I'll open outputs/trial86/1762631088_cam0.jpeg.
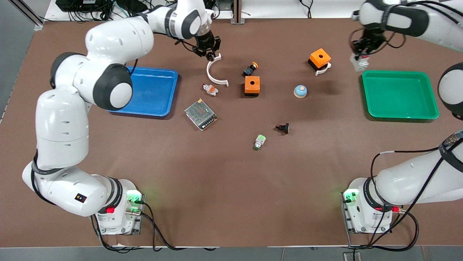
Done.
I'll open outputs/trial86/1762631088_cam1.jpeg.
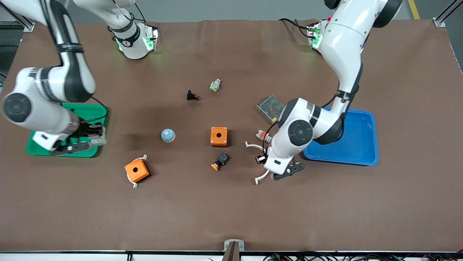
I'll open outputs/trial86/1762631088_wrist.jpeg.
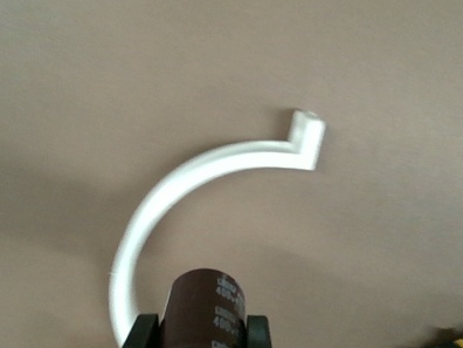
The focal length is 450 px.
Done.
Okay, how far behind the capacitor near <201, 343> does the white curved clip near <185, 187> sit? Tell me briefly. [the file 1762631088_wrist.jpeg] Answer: 3.5 in.
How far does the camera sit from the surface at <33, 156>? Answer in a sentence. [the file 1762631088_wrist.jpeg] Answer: I'd estimate 9.2 in.
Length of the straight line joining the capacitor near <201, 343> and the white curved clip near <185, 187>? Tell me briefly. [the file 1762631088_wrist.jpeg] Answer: Approximately 3.9 in.
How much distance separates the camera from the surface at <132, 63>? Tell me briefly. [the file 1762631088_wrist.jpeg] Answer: Looks like 9.0 in.
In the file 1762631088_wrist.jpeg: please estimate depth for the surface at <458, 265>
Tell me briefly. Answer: 10.7 in, roughly.
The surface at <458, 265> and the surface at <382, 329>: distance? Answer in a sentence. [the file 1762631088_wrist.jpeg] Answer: It's about 2.4 in.
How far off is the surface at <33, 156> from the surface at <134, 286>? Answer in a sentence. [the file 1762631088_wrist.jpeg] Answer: It comes to 3.5 in.
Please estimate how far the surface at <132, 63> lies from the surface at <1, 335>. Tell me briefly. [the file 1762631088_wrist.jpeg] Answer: About 6.6 in, straight-line.
